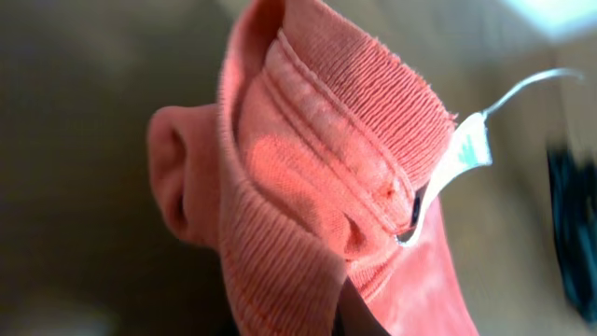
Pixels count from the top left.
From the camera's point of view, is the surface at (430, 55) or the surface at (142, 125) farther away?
The surface at (430, 55).
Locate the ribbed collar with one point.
(354, 93)
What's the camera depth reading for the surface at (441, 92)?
0.330 m.
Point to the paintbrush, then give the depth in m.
No paintbrush in this image.
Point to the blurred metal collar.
Blurred metal collar not found.
